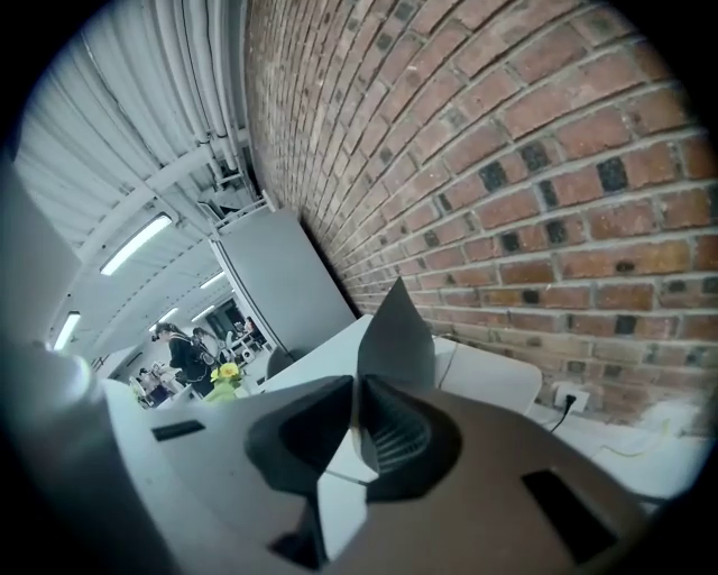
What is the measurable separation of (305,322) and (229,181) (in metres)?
2.070

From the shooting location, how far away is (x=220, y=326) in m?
4.092

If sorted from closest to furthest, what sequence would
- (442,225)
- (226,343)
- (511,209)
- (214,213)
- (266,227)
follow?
(511,209)
(442,225)
(266,227)
(214,213)
(226,343)

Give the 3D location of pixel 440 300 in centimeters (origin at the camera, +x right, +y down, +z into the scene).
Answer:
(24.9, 3.1, 49.9)

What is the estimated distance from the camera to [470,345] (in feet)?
1.554

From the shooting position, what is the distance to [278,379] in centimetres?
54.3

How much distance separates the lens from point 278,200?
57.79 inches

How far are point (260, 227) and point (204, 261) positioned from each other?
3720mm

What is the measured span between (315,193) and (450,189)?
0.701 meters

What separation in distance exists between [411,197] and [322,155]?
43.2cm

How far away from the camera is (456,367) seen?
224 millimetres

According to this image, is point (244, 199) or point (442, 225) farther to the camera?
point (244, 199)

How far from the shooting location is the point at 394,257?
57.6 centimetres

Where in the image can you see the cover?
(396, 331)

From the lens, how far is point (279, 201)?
1.455 metres

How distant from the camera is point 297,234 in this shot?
3.423ft

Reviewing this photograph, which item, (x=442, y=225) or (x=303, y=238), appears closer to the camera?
(x=442, y=225)

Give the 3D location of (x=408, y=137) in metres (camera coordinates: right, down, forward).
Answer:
(0.104, -0.327, 0.283)
